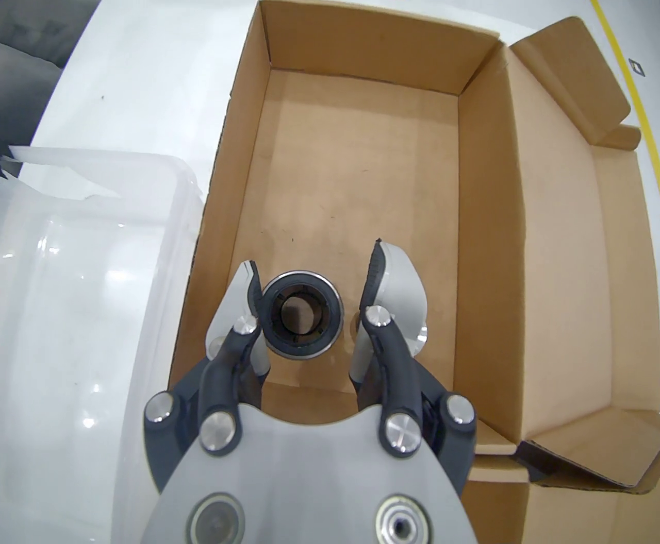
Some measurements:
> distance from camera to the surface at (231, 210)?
20.0cm.
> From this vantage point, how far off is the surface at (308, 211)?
22.6cm.
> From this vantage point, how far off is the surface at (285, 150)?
23.6cm.
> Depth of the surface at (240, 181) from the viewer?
20.9cm.
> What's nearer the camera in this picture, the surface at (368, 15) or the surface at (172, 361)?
The surface at (172, 361).
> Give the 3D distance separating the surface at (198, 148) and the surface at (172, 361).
20.2cm.
